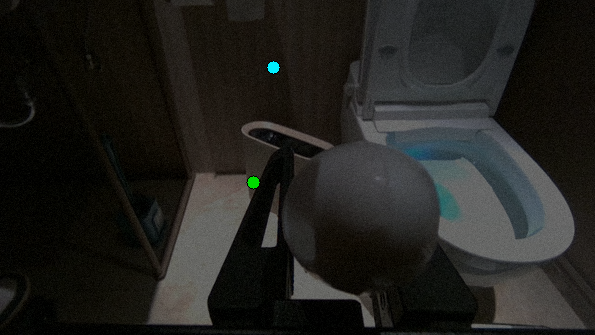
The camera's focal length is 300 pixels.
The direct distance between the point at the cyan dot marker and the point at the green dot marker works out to 39 cm.
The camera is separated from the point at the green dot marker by 106 cm.
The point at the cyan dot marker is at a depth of 98 cm.
